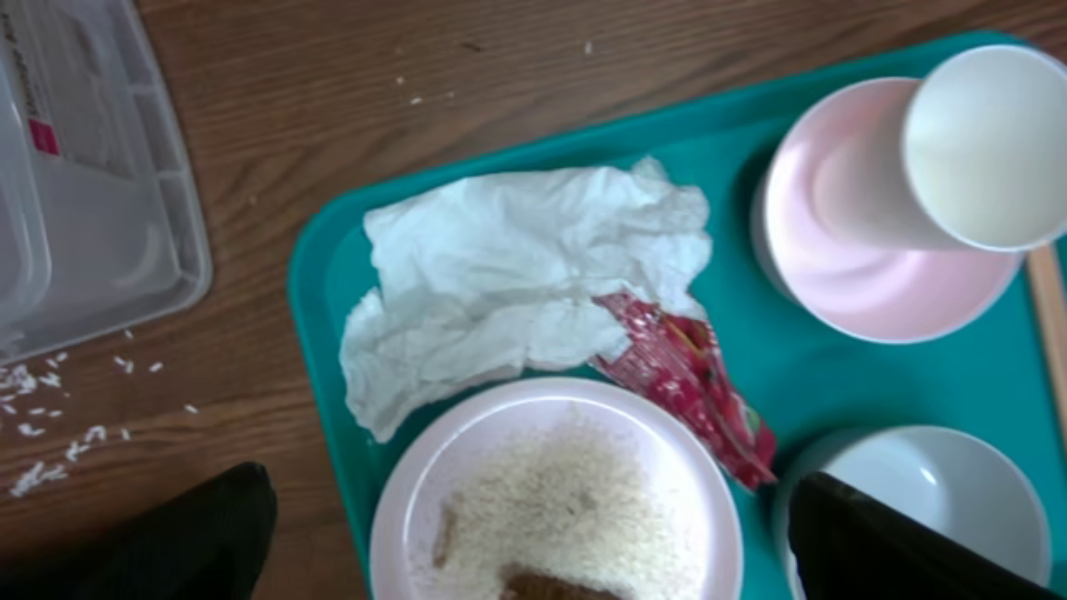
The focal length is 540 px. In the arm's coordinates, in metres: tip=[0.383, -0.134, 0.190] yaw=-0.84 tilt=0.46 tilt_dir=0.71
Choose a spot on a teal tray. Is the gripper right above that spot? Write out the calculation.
Teal tray: at (824, 382)
Spot straight below the gripper: (528, 370)
Gap right in the image ≈ 0.158 m
Gap up in the image ≈ -0.006 m
Image right, in the arm's axes = (cos(yaw), sin(yaw)) = (cos(-0.84), sin(-0.84)) = (0.667, -0.745)
Image up, in the arm's axes = (-sin(yaw), cos(yaw)) = (0.745, 0.667)
Move = gap right × image right + gap up × image up = 0.158 × (0.667, -0.745) + (-0.006) × (0.745, 0.667) = (0.101, -0.122) m
Target = tip + move = (0.383, -0.134) + (0.101, -0.122) = (0.484, -0.256) m
Length of the move = √(0.101² + (-0.122)²) = 0.158 m
Lined up (within 0.02 m)? 0.158 ≥ 0.02, so no
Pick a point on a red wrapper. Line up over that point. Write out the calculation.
Red wrapper: at (669, 367)
Spot straight below the gripper: (528, 370)
Gap right in the image ≈ 0.070 m
Gap up in the image ≈ 0.003 m
Image right, in the arm's axes = (cos(yaw), sin(yaw)) = (cos(-0.84), sin(-0.84)) = (0.667, -0.745)
Image up, in the arm's axes = (-sin(yaw), cos(yaw)) = (0.745, 0.667)
Move = gap right × image right + gap up × image up = 0.070 × (0.667, -0.745) + 0.003 × (0.745, 0.667) = (0.049, -0.050) m
Target = tip + move = (0.383, -0.134) + (0.049, -0.050) = (0.432, -0.184) m
Length of the move = √(0.049² + (-0.050)²) = 0.070 m
Lined up to begin with (within 0.02 m)? 0.070 ≥ 0.02, so no
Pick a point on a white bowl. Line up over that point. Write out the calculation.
White bowl: at (931, 472)
Spot straight below the gripper: (528, 370)
Gap right in the image ≈ 0.211 m
Gap up in the image ≈ -0.052 m
Image right, in the arm's axes = (cos(yaw), sin(yaw)) = (cos(-0.84), sin(-0.84)) = (0.667, -0.745)
Image up, in the arm's axes = (-sin(yaw), cos(yaw)) = (0.745, 0.667)
Move = gap right × image right + gap up × image up = 0.211 × (0.667, -0.745) + (-0.052) × (0.745, 0.667) = (0.102, -0.192) m
Target = tip + move = (0.383, -0.134) + (0.102, -0.192) = (0.485, -0.326) m
Length of the move = √(0.102² + (-0.192)²) = 0.217 m
Lined up to begin with (within 0.02 m)? 0.217 ≥ 0.02, so no
